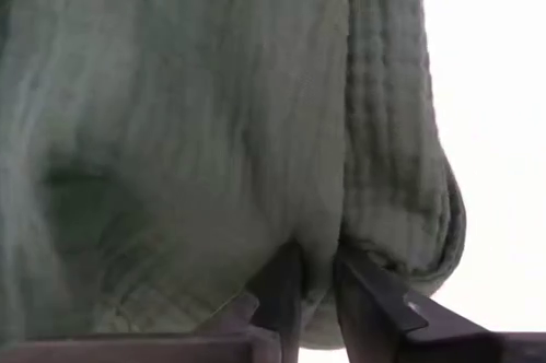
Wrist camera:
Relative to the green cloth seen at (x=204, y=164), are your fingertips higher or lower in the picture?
lower
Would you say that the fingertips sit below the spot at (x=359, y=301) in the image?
no
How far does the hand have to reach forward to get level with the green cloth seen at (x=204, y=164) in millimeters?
8 mm
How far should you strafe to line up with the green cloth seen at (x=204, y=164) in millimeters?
34 mm to the left
